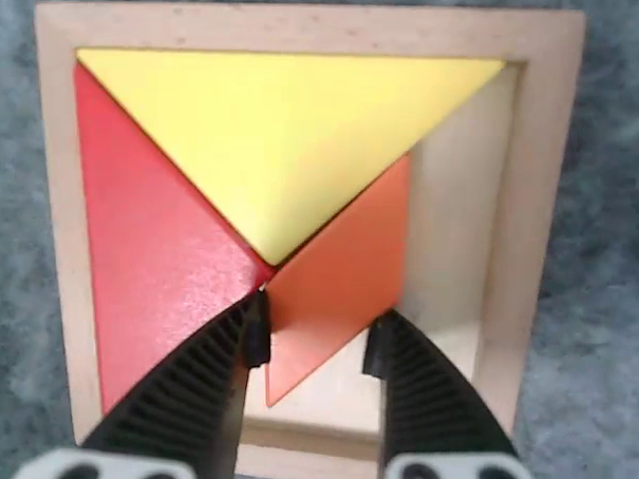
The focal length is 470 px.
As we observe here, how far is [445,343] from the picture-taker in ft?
0.426

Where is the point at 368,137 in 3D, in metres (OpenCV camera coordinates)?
(0.012, -0.025, 0.116)

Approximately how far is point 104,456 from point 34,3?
113 mm

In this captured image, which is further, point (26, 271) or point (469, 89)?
point (26, 271)

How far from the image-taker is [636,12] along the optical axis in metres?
0.098

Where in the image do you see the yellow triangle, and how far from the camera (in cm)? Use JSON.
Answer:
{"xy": [284, 132], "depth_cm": 11.9}

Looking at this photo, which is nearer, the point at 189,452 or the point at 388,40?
the point at 189,452

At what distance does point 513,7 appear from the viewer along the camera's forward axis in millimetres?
104

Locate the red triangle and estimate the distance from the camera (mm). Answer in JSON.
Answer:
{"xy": [157, 270], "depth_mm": 139}

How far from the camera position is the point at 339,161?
4.67 inches

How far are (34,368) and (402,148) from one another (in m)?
0.138

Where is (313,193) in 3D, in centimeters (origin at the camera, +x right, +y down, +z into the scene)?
(-0.2, -1.2, 12.3)

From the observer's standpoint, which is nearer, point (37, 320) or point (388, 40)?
point (388, 40)

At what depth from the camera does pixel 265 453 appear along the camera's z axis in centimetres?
14.5

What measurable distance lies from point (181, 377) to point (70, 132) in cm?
7.6

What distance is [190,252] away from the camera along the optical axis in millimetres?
136

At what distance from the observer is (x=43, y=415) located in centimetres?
16.3

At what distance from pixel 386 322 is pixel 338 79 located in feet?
0.203

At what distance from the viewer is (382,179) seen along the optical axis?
117mm
